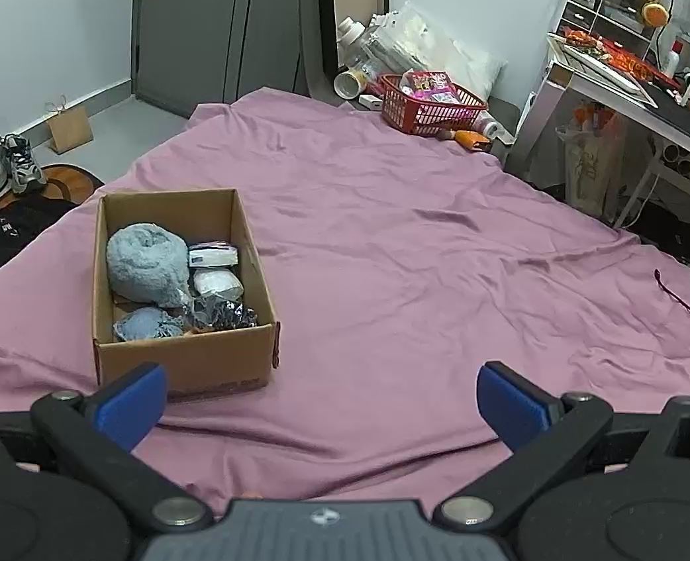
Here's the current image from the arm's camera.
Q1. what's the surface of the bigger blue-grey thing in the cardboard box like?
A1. It looks soft and fluffy, like plush.

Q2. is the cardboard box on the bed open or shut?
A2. Open at the top

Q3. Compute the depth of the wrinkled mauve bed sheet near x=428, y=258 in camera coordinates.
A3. 64.6 centimetres.

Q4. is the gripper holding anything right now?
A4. No, there's nothing between its blue-padded fingers.

